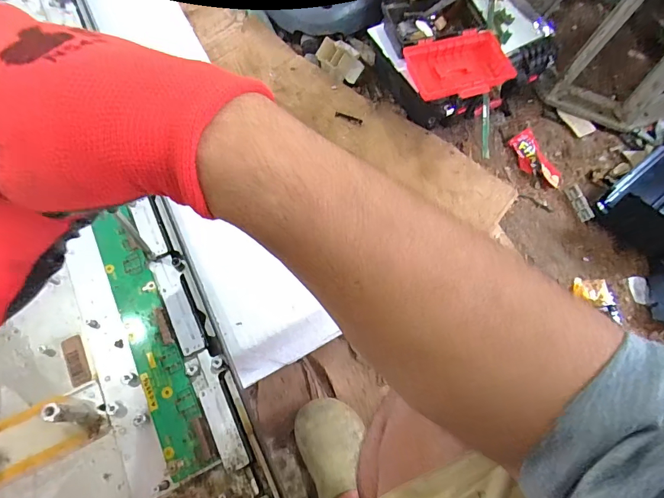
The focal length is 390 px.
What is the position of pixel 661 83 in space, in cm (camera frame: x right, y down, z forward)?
(69.1, -34.7, 81.7)

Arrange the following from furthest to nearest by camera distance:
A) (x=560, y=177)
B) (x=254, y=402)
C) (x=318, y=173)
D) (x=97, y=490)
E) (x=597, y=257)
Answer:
(x=560, y=177) → (x=597, y=257) → (x=254, y=402) → (x=97, y=490) → (x=318, y=173)

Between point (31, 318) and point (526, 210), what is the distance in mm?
885

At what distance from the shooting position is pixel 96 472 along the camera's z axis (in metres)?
0.354

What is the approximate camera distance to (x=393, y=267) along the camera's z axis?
0.162 metres

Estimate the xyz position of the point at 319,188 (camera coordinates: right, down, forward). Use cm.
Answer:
(-0.5, -2.4, 15.5)

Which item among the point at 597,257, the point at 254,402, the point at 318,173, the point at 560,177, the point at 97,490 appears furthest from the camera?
the point at 560,177

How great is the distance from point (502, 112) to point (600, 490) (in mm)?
949

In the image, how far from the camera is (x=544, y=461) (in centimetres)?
16.9

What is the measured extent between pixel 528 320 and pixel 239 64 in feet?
3.377

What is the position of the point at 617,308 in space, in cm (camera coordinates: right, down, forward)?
(55.7, 11.6, 76.0)

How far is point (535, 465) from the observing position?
0.571 feet

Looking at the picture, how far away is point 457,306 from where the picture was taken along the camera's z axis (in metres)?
0.163

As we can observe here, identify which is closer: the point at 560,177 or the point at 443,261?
the point at 443,261

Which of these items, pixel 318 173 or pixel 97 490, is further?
pixel 97 490

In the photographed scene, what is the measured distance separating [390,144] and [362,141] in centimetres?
6.5

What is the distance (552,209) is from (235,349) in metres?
0.760

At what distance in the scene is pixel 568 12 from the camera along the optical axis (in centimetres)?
106.3

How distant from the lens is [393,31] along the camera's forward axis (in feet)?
2.700

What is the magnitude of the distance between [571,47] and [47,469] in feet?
4.461

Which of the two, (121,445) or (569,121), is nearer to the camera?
(121,445)

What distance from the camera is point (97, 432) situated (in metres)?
0.363

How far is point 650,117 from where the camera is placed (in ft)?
3.030
